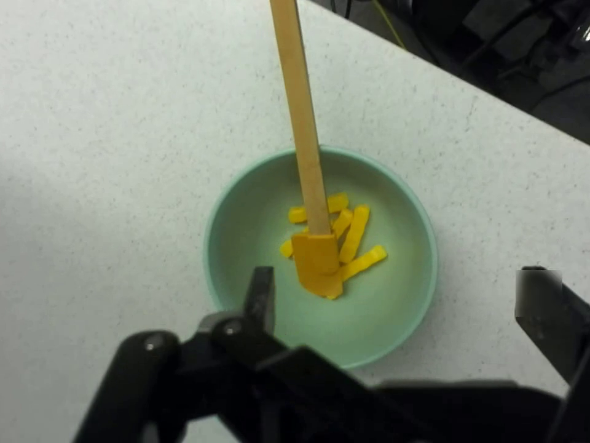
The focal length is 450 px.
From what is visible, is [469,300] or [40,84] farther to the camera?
[40,84]

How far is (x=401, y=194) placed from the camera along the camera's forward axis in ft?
1.035

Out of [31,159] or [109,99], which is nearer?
[109,99]

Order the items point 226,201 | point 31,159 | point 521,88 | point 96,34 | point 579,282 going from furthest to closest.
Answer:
point 521,88 > point 31,159 > point 96,34 > point 579,282 > point 226,201

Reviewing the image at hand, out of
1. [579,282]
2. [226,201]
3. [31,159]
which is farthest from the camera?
[31,159]

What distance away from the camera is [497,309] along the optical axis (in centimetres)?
38.1

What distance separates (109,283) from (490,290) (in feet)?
1.173

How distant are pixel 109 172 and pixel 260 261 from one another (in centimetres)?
16.9

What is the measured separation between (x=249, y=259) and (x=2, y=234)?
0.880ft

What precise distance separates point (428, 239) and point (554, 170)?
0.449 ft

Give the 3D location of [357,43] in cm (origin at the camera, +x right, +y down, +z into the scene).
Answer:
(5.1, -14.4, 36.5)

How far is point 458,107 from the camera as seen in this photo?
1.182ft

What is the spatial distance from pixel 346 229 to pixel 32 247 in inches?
12.46

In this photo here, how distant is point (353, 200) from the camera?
37.2 cm

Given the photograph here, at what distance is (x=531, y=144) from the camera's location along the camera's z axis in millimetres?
355

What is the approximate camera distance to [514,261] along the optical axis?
1.221 feet

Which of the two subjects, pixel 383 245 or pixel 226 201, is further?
pixel 383 245

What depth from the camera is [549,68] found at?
0.436 metres

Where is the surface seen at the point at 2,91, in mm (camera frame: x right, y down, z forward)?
(-273, -121, 429)

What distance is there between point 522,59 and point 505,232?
88.3cm

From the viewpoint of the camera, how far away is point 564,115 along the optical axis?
44.42 inches

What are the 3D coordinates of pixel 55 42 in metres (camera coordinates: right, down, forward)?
(-0.214, -0.160, 0.409)

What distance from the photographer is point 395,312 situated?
350mm
